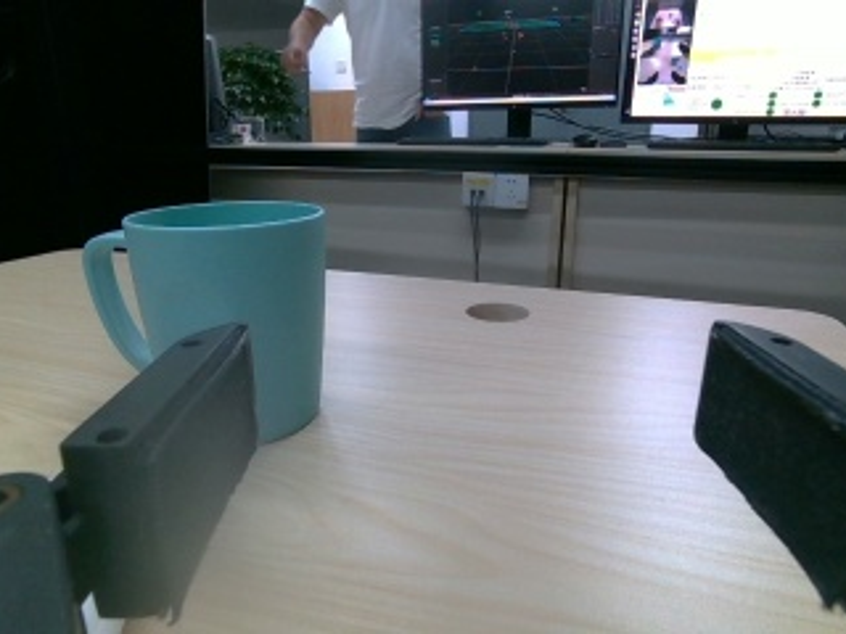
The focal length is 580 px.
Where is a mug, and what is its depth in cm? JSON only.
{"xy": [223, 307], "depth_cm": 23.0}
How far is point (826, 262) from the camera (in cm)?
130.1
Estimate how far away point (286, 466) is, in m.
0.245
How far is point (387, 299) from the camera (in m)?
0.482
